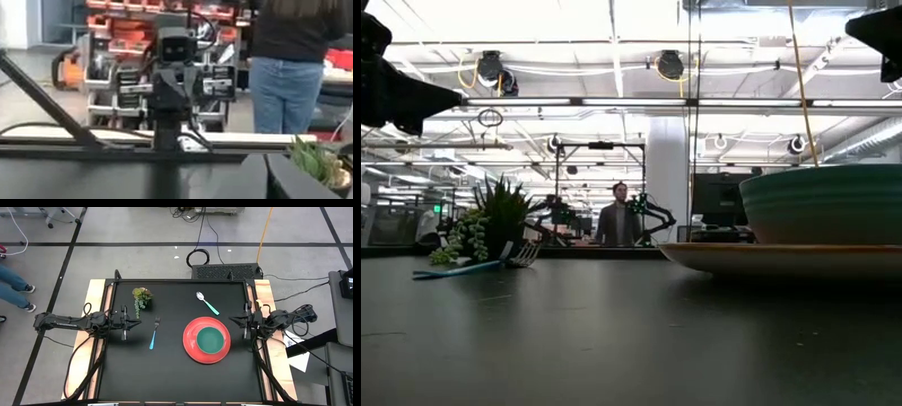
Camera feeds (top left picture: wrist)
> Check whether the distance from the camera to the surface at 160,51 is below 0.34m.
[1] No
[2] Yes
[1] No
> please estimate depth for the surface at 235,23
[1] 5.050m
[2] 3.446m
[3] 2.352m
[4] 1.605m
[3] 2.352m
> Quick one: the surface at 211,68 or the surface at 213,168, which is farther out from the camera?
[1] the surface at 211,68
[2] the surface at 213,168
[2] the surface at 213,168
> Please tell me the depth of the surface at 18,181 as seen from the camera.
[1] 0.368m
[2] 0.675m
[2] 0.675m
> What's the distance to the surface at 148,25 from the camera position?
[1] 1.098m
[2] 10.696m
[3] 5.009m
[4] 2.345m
[4] 2.345m
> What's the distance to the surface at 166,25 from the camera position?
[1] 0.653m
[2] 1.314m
[1] 0.653m
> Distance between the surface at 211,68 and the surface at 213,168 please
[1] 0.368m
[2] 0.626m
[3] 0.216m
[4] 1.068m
[3] 0.216m
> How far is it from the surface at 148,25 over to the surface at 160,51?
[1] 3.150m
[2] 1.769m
[2] 1.769m
